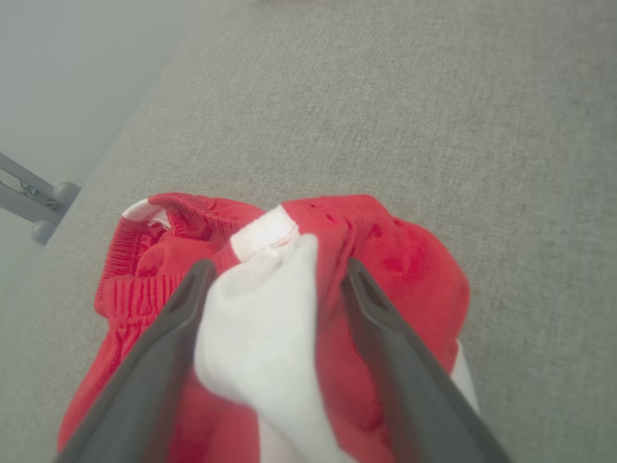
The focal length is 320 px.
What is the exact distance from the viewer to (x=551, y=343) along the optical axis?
0.126m

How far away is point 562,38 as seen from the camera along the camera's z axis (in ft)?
0.625

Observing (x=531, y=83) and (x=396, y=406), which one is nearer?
(x=396, y=406)

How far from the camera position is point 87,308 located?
0.637 feet

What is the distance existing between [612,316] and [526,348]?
36 millimetres

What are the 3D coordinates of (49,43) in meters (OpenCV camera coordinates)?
(-0.395, -0.289, 0.449)

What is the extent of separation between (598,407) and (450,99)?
0.515 feet

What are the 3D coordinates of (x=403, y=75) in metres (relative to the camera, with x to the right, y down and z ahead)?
(0.058, -0.096, 0.203)

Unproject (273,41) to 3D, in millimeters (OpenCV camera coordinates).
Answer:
(-30, -159, 267)

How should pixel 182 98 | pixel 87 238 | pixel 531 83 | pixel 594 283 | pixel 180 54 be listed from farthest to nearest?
pixel 180 54 > pixel 182 98 > pixel 87 238 > pixel 531 83 > pixel 594 283

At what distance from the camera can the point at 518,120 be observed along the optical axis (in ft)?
0.560

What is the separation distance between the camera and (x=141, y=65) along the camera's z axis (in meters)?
0.588

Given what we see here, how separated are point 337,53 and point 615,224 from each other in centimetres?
19.0

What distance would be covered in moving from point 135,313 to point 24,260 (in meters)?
0.544

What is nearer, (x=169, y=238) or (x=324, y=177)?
(x=169, y=238)

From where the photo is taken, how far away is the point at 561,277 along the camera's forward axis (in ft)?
0.444

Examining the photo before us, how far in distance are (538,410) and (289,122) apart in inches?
7.67

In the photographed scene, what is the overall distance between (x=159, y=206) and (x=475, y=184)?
0.543 ft

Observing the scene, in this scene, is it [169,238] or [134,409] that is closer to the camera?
[134,409]

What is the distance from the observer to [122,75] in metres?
0.562

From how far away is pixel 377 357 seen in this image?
2.96 inches

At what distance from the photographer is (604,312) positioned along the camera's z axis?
5.02 inches

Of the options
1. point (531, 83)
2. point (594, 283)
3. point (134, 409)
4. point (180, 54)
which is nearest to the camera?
point (134, 409)
